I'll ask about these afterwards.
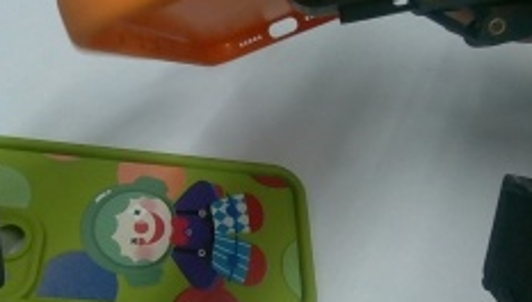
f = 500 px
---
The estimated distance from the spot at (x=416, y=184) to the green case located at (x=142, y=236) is fifteen centimetres.
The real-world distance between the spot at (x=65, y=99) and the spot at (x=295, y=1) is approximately thirteen centimetres.
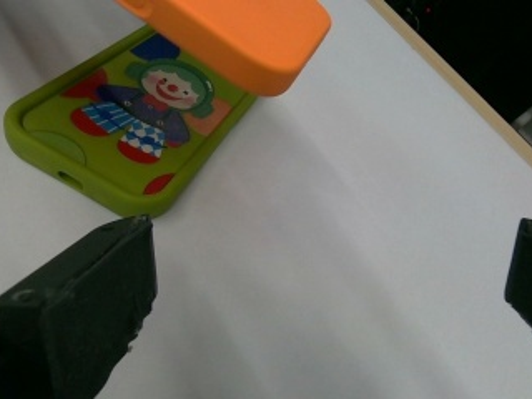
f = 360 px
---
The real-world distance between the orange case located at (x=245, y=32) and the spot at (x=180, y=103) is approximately ten centimetres.
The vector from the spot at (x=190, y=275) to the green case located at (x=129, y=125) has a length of eight centimetres.
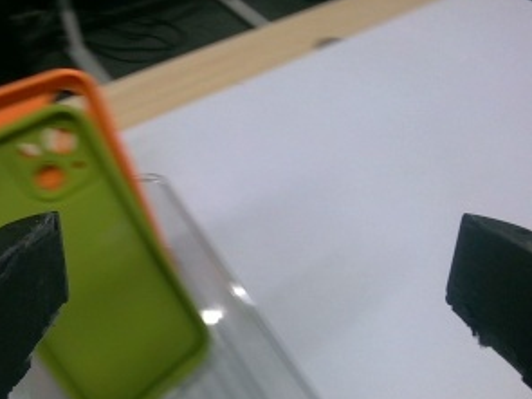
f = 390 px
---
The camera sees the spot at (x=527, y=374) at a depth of eight centimetres.
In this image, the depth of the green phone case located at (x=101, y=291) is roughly nineteen centimetres.
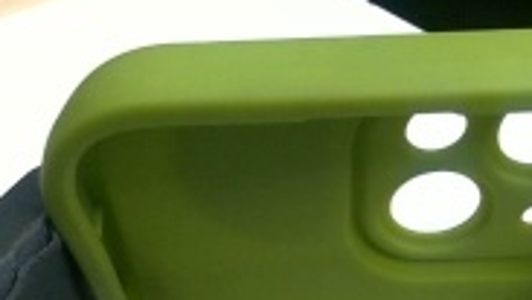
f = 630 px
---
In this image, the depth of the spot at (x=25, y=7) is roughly forty-three centimetres.
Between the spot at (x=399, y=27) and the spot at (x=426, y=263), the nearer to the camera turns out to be the spot at (x=426, y=263).
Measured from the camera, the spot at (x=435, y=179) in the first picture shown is twenty-eight centimetres away.
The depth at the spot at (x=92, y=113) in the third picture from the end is seventeen centimetres.
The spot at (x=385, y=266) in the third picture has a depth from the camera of twenty-eight centimetres.
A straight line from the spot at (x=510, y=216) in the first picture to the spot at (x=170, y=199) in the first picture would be fifteen centimetres long.
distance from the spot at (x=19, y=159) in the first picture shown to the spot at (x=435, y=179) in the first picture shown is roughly twenty-one centimetres
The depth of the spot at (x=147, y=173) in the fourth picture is eight centimetres.
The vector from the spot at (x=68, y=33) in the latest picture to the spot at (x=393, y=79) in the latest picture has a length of thirty-five centimetres.
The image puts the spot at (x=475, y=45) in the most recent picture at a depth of seven centimetres.
